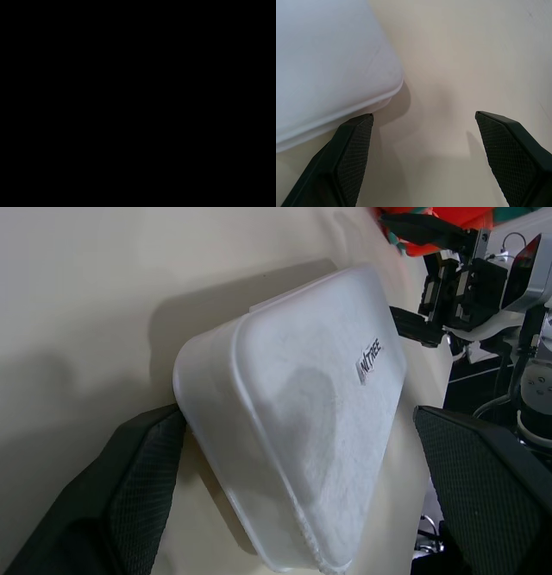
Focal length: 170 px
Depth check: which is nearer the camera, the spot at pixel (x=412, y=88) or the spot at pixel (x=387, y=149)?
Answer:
spot at pixel (x=387, y=149)
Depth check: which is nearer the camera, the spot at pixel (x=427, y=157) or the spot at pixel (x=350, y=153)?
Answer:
spot at pixel (x=350, y=153)
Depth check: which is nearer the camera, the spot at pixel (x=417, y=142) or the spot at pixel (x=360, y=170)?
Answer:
spot at pixel (x=360, y=170)
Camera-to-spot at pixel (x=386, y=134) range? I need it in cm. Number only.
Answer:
10.5
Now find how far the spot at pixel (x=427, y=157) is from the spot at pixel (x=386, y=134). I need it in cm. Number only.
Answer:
3.2
